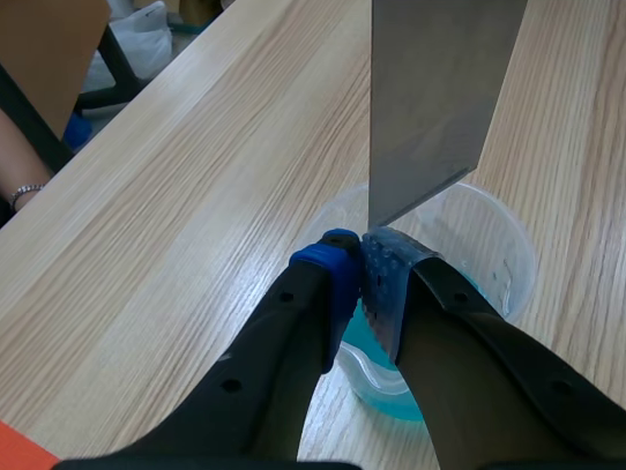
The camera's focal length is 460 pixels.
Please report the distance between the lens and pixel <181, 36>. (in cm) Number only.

182.7

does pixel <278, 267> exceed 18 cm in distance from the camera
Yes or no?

yes

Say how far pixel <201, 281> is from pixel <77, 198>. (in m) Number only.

0.152

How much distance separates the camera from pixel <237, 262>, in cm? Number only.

30.4

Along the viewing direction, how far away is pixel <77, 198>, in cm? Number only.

37.3

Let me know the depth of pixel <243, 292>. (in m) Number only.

0.289

